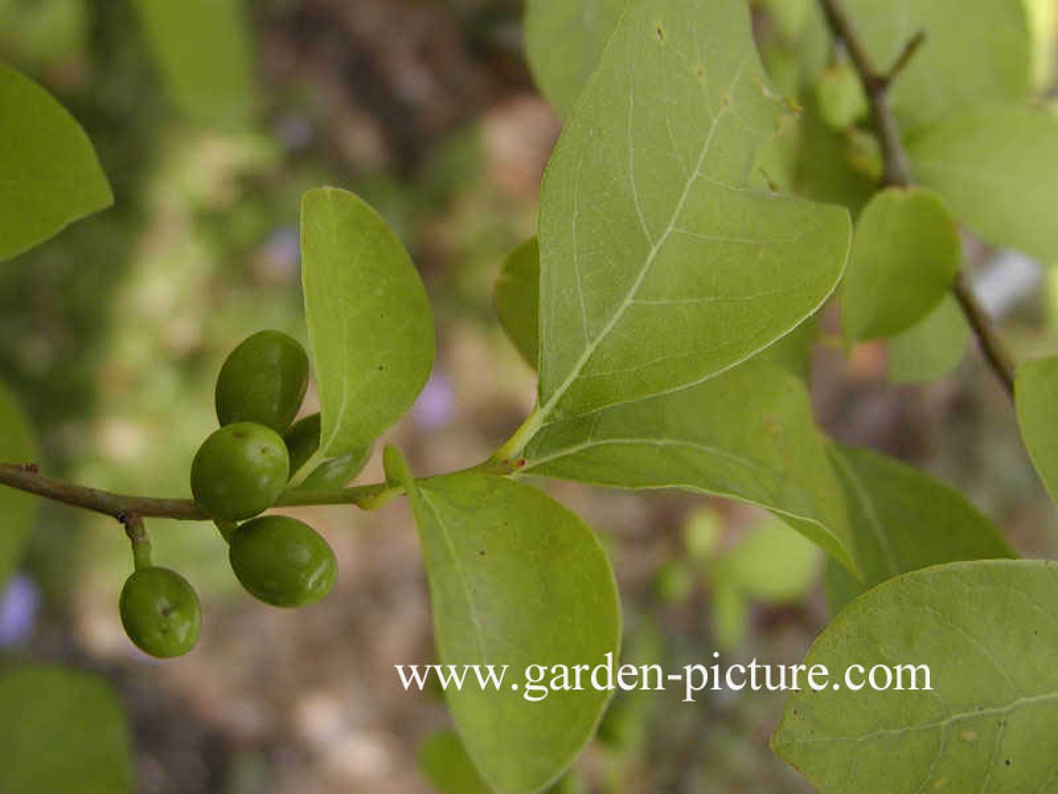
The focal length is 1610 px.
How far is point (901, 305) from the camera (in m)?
0.18
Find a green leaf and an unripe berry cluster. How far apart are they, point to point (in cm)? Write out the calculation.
Green leaf: pixel (712, 450), depth ≈ 14.8 cm
Unripe berry cluster: pixel (245, 495), depth ≈ 13.7 cm
Difference across the image ≈ 4.1 cm
Depth difference = 14.8 - 13.7 = 1.1 cm
Distance = √(difference across the image² + depth difference²) = √(4.1² + 1.1²) = 4.2 cm
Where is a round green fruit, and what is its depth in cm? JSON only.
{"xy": [282, 561], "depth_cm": 13.8}
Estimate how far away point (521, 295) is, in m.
0.16
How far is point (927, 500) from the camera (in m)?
0.17
